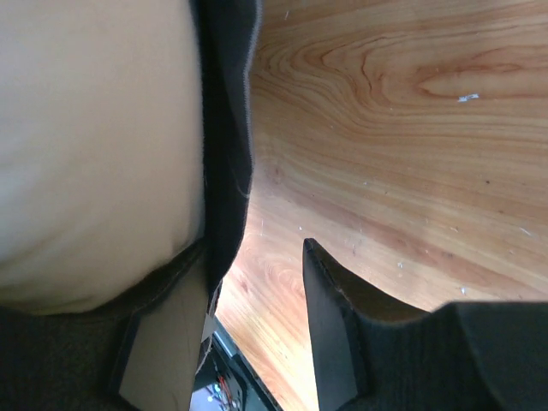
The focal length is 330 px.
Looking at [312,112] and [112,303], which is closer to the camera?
[112,303]

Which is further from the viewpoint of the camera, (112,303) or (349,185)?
(349,185)

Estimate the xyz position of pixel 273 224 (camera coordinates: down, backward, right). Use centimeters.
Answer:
(2.1, -33.5, 0.2)

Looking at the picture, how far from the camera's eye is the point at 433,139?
0.176 meters

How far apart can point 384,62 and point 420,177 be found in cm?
7.1

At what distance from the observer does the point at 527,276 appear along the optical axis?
5.83 inches

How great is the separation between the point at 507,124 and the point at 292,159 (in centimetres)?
16.7

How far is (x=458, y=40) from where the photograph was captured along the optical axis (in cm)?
15.7

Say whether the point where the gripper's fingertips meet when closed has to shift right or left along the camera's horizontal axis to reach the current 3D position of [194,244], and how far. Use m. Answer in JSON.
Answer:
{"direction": "left", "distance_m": 0.024}

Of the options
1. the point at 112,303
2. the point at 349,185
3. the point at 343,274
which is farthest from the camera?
the point at 349,185

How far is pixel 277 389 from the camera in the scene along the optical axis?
1.274ft

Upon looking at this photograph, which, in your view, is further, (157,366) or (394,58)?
(394,58)

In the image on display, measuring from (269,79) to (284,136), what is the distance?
0.180 ft

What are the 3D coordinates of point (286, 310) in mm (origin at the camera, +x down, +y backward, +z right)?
(110, -341, 15)

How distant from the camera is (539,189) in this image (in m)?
0.139

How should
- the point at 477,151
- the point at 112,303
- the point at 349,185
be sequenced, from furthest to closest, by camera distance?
the point at 349,185 → the point at 477,151 → the point at 112,303

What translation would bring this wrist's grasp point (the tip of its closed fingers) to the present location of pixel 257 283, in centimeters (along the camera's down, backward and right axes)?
(7.4, -24.0, -1.0)

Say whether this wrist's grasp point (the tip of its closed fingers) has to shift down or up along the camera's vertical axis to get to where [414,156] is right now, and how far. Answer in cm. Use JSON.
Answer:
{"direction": "up", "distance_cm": 4.6}

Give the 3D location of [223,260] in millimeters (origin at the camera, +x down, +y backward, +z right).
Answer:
(24, -139, -20)

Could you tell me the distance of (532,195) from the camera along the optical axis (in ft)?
0.465

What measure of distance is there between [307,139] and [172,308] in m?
0.201

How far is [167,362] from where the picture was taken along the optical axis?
85 millimetres

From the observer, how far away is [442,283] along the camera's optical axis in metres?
0.185

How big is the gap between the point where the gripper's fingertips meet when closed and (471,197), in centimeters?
10.9

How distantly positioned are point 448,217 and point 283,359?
0.858 feet

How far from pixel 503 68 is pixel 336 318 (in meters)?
0.138

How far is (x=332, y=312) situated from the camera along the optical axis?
8.0 centimetres
